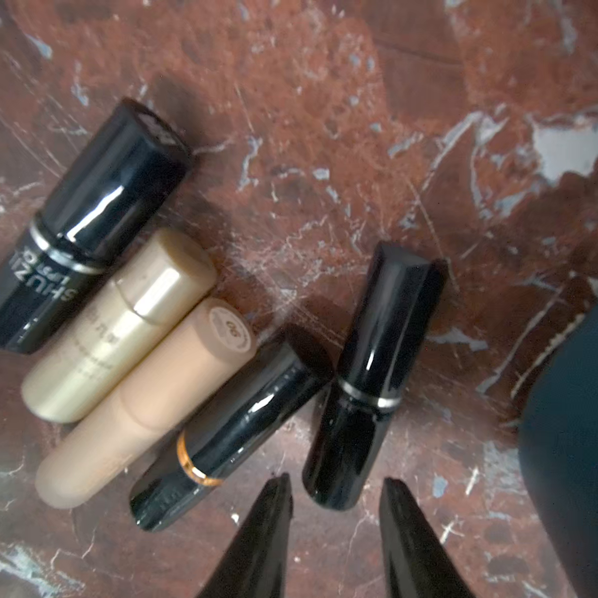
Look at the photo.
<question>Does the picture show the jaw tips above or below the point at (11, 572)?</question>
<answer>above</answer>
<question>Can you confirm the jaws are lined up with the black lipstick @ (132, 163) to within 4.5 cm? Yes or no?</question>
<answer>no</answer>
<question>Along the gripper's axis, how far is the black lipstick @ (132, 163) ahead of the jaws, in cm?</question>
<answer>2.0 cm</answer>
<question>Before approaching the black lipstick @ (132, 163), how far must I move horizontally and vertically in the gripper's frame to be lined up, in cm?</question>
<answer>left by 4.7 cm and up by 7.9 cm</answer>
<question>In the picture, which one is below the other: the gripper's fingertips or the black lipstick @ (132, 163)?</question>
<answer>the gripper's fingertips</answer>
